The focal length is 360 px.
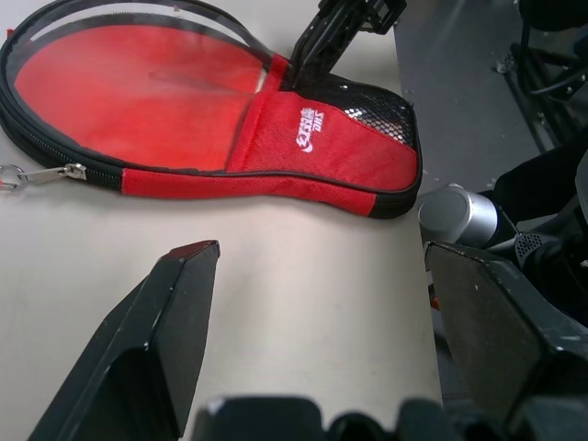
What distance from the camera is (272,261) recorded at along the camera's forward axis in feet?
0.623

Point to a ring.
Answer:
(11, 185)

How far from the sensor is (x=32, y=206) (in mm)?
178

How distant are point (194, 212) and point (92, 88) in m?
0.099

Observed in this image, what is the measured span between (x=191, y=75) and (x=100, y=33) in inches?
2.54

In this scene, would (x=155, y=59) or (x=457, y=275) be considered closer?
(x=457, y=275)

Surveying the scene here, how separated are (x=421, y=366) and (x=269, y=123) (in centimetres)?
15.8

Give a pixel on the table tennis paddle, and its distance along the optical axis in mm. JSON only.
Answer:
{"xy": [129, 83], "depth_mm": 222}

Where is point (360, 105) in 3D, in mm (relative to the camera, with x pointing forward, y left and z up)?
(246, -46, 81)

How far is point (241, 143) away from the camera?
211 mm

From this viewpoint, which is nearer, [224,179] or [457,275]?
[457,275]

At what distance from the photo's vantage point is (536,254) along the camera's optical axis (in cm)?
30.9

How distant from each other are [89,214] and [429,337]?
18.3 cm

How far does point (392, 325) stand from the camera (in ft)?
0.607

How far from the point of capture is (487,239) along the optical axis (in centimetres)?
31.7

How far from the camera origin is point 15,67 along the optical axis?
203 millimetres

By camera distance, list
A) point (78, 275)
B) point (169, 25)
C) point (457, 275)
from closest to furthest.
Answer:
1. point (457, 275)
2. point (78, 275)
3. point (169, 25)

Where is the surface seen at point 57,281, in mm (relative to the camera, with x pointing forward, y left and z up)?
(160, 104, -25)

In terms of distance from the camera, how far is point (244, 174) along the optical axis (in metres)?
0.199
